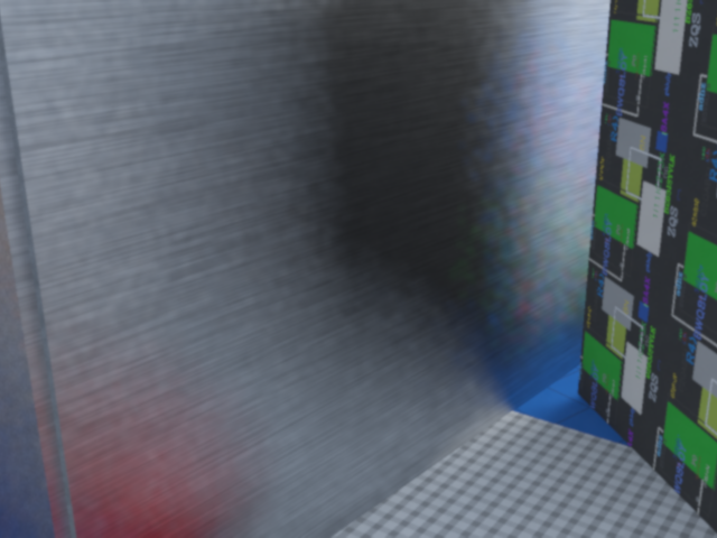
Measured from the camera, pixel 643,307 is 48.0 centimetres away.
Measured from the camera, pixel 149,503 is 34.1 centimetres away.
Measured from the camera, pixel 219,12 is 31.4 centimetres away.
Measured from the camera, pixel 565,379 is 59.4 centimetres away.
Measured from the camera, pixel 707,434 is 43.2 centimetres away.
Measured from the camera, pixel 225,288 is 34.6 centimetres away.
